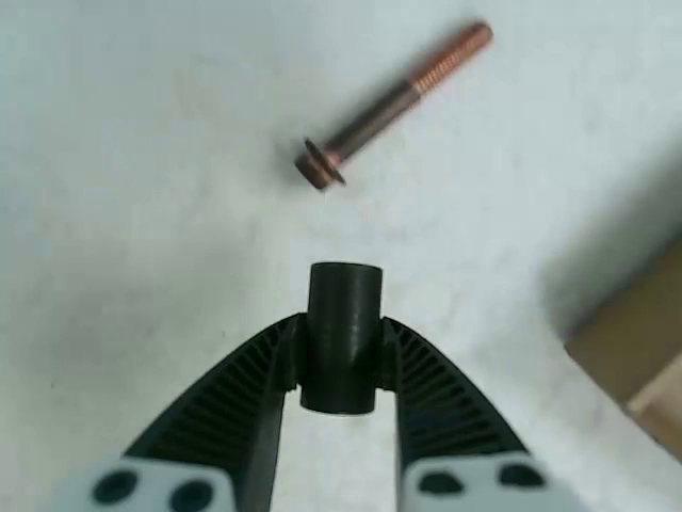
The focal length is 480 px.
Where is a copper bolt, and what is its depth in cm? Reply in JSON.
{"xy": [393, 106], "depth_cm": 16.0}
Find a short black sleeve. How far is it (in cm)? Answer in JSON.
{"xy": [345, 321], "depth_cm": 12.1}
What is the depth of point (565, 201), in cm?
17.6
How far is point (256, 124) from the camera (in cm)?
17.0
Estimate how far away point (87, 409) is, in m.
0.197
